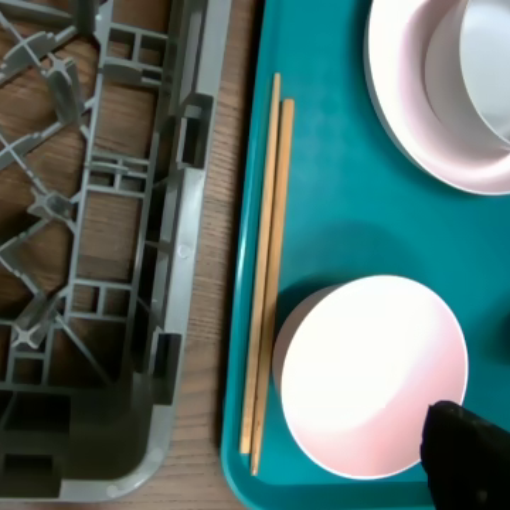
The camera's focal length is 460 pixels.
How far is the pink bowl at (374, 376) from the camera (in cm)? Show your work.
Actual size ≈ 11.7 cm
Edge pixels: (350, 282), (397, 471)
Size in the image = √((397 - 350)² + (471 - 282)²) = 195 px
Depth = focal length · actual size / size in the image = 460 · 11.7 / 195 = 27.6 cm
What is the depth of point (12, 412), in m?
0.23
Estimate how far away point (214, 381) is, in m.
0.29
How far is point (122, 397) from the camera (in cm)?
24.2
